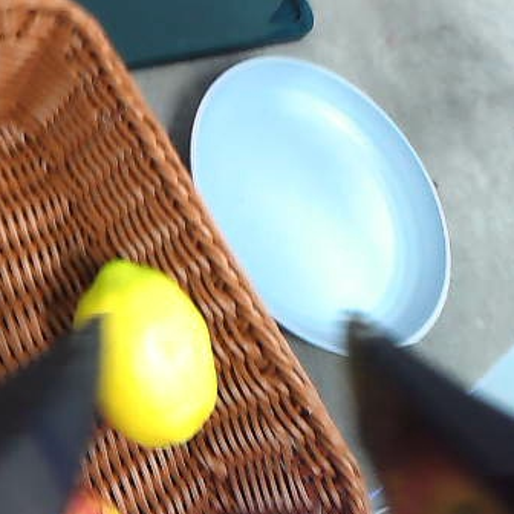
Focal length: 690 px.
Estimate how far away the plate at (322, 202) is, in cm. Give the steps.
Actual span ≈ 20.6 cm
Edge pixels: (240, 61), (409, 343)
Span in the image = sqrt((409 - 240)^2 + (343 - 61)^2) = 329 px
Distance from the camera = focal length * actual span / span in the image = 690 * 20.6 / 329 = 43.2 cm
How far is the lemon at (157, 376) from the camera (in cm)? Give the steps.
Actual span ≈ 7.9 cm
Edge pixels: (118, 258), (180, 443)
Span in the image = sqrt((180 - 118)^2 + (443 - 258)^2) = 195 px
Distance from the camera = focal length * actual span / span in the image = 690 * 7.9 / 195 = 28.0 cm
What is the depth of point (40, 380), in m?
0.102
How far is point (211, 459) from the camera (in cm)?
32.4
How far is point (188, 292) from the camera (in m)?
0.324
